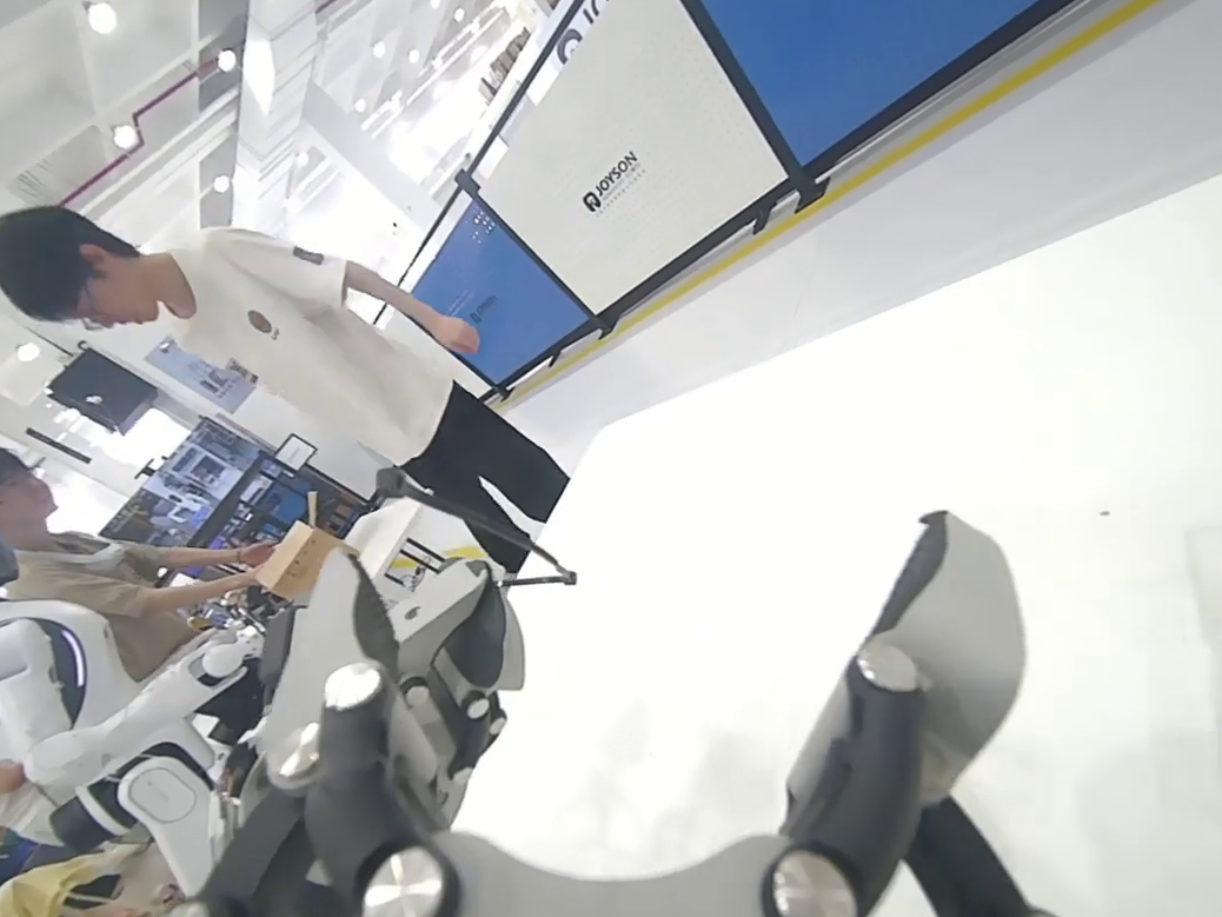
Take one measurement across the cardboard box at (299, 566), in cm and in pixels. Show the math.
Physical size ≈ 23.6 cm
Edge pixels: (277, 594), (327, 532)
Size in the image = √((327 − 277)² + (594 − 532)²) = 80 px
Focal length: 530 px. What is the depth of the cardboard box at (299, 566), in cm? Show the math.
Distance = focal length × physical size / size in the image = 530 × 23.6 / 80 = 156.3 cm
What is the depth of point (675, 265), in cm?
271.7
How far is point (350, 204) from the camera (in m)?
4.638
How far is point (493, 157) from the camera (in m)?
2.580
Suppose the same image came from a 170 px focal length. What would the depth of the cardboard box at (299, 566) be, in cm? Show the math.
Distance = focal length × physical size / size in the image = 170 × 23.6 / 80 = 50.2 cm
